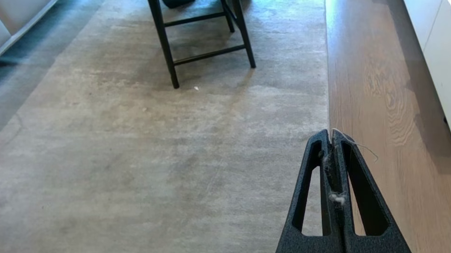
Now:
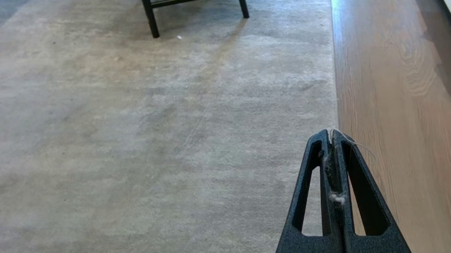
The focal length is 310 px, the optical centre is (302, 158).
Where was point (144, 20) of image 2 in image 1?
[165, 70]
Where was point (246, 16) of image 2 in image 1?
[253, 66]
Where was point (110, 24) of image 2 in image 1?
[136, 75]
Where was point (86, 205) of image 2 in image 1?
[132, 245]
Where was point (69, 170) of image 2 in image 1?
[115, 215]
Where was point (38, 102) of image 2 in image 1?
[83, 151]
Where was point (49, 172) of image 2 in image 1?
[100, 216]
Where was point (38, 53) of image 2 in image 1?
[78, 103]
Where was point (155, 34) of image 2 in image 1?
[175, 85]
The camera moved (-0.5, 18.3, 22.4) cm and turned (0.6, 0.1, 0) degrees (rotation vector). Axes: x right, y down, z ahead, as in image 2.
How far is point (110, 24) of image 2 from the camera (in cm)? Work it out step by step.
Same point in image 1: (136, 75)
Lens distortion: small
Without the rotation = (136, 75) rotated by (-0.6, -0.1, 0) degrees = (136, 78)
Shift in y = 78 - 24 = 54 px
Pixels from centre = 78 - 158 = -80 px
Depth = (focal length * move down - pixels from centre * move ahead) / shift = (310 * 18.3 - (-80) * 22.4) / 54 = (5673 - (-1792)) / 54 = 7465 / 54 = 138.2 cm
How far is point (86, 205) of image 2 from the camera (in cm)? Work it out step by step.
Same point in image 1: (132, 245)
Lens distortion: small
Without the rotation = (132, 245) rotated by (-0.6, -0.1, 0) degrees = (131, 249)
Shift in x = 131 - 86 = 45 px
Pixels from centre = 131 - 302 = -171 px
Depth = (focal length * move right - pixels from centre * move ahead) / shift = (310 * (-0.5) - (-171) * 22.4) / 45 = (-155 - (-3830.4)) / 45 = 3675.4 / 45 = 81.7 cm
